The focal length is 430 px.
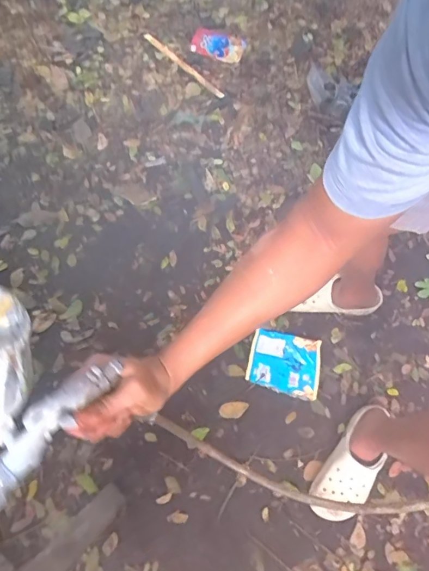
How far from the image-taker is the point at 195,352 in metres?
0.446

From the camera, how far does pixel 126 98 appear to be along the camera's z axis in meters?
1.225

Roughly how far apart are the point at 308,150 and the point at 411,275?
1.416 feet

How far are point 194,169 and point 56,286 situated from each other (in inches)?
18.92

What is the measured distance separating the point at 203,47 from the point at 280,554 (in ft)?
4.329

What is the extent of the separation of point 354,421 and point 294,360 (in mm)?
185

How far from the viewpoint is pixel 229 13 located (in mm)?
1328

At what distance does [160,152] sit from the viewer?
46.66 inches

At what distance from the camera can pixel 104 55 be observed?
1275 mm

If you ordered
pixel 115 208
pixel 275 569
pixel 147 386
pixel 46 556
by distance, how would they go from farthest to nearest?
1. pixel 115 208
2. pixel 275 569
3. pixel 46 556
4. pixel 147 386

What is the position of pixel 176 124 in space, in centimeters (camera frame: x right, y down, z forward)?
(-10.7, -45.0, 120.7)

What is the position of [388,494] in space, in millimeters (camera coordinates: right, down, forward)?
(372, 448, 923)

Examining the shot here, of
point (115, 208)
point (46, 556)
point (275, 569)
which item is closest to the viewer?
point (46, 556)

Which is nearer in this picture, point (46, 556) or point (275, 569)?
point (46, 556)

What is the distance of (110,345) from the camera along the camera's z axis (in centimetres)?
101.7

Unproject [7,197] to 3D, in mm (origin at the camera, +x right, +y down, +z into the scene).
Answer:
(-542, -232, 1132)

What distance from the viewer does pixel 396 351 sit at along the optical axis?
40.92 inches

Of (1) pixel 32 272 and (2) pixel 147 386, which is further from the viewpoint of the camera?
(1) pixel 32 272

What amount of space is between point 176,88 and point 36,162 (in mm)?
449

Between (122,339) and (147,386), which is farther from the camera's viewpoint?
(122,339)

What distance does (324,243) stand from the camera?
0.453 m

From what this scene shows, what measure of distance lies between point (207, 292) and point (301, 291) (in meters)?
0.597

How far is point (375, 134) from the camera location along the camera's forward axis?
0.331m
